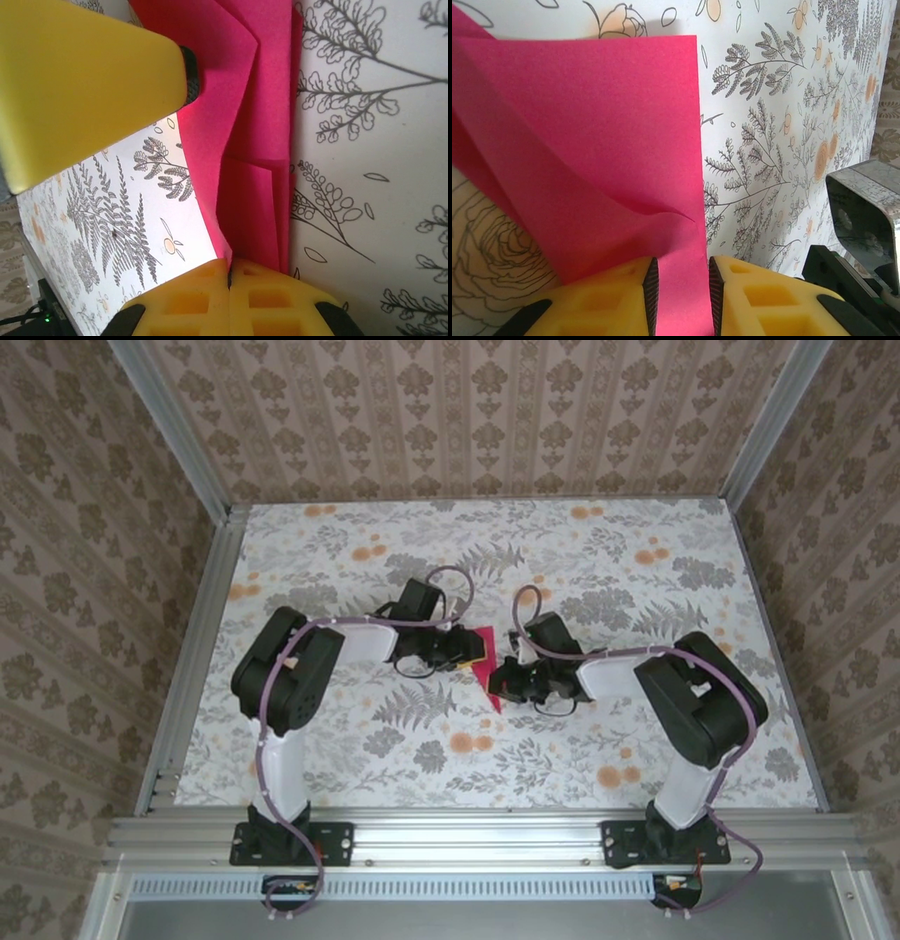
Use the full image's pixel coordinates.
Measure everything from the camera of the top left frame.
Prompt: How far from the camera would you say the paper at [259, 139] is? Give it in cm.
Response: Around 7.4 cm

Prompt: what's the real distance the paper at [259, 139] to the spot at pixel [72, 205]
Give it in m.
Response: Around 0.217 m

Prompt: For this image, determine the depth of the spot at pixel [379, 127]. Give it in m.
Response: Around 0.056 m

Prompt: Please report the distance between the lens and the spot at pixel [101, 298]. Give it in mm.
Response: Around 228 mm

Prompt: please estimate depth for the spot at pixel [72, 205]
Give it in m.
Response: Around 0.234 m

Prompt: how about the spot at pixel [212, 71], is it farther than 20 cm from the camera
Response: No

